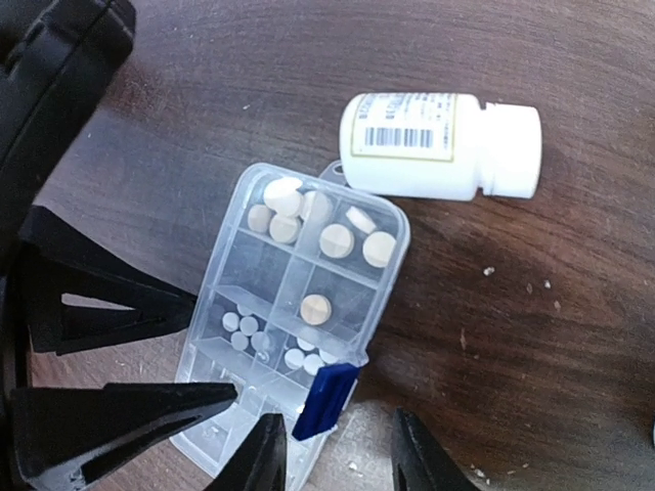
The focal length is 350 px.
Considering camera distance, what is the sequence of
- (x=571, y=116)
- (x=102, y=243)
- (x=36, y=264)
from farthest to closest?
(x=102, y=243) → (x=571, y=116) → (x=36, y=264)

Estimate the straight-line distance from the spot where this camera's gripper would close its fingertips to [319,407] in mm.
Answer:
9

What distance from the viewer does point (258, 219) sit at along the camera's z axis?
0.434 ft

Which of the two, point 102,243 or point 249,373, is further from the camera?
point 102,243

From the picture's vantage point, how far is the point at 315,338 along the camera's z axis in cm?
12.1

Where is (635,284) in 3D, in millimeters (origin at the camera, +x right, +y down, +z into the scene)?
(105, 15, 88)

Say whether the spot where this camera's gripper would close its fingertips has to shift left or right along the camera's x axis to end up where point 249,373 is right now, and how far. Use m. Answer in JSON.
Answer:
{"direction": "left", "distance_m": 0.034}

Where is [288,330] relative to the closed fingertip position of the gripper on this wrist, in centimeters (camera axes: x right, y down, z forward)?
(-1.8, -2.3, 3.1)

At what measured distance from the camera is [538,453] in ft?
0.305

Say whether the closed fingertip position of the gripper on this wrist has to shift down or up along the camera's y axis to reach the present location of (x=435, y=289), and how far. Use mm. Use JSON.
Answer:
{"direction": "up", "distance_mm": 38}

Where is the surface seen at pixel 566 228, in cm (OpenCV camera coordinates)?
(8.0, -0.5, 10.1)

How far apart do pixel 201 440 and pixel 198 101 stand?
0.173 metres

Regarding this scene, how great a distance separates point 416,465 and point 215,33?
8.99 inches

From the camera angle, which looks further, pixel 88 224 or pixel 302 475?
pixel 88 224

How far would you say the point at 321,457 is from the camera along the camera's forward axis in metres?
0.122

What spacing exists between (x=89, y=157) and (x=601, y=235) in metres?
0.307

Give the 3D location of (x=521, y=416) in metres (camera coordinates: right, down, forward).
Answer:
(0.066, 0.060, 0.098)

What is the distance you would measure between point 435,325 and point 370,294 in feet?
0.083

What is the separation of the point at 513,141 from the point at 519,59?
0.195ft

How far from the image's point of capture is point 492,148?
8.5 cm

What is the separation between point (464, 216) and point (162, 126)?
0.171m

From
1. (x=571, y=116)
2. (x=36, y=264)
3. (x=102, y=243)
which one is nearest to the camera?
(x=36, y=264)

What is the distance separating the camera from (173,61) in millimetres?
188

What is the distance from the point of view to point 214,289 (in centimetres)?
13.3

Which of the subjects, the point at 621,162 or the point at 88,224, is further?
the point at 88,224

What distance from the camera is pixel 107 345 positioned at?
0.384 feet

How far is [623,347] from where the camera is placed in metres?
0.087
